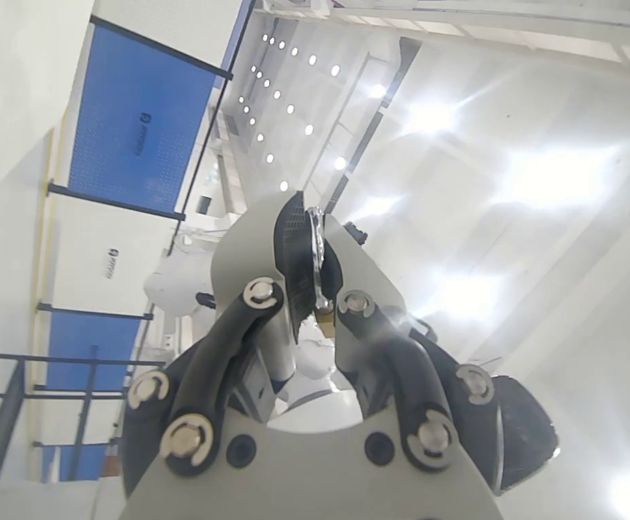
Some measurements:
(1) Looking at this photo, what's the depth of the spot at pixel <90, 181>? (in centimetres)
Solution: 296 centimetres.
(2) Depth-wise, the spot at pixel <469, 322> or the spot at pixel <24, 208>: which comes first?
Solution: The spot at pixel <24, 208>.
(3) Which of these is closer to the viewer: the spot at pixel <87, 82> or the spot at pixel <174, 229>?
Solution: The spot at pixel <87, 82>.
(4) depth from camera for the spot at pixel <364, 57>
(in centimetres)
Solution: 743 centimetres.
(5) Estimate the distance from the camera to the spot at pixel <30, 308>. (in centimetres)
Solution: 343 centimetres.
